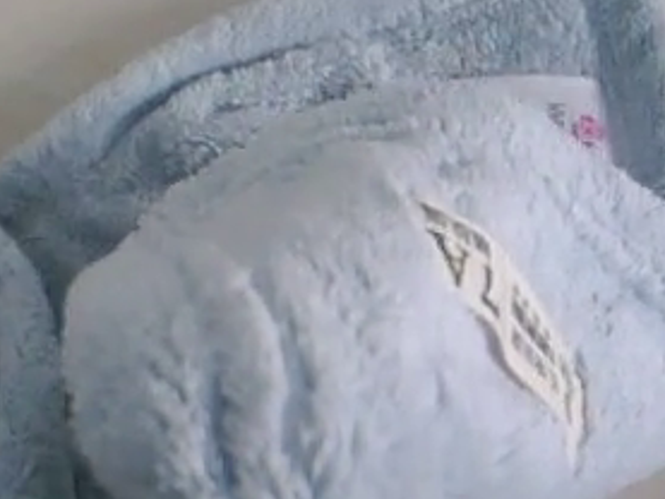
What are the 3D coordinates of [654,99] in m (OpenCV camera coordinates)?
(0.089, -0.041, 0.338)

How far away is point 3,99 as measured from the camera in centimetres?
34.0

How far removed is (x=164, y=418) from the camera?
0.110 meters

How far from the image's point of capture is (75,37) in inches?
13.59

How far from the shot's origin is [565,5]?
0.346 meters

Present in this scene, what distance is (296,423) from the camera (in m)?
0.113

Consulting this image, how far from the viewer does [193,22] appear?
346mm

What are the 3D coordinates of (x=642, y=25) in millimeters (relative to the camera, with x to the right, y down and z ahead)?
(86, -63, 343)

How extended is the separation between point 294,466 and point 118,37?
255 millimetres

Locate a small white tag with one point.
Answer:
(519, 325)

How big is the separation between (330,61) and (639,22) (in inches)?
3.44

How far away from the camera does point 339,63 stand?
1.103ft

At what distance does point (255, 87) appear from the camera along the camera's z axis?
333 mm
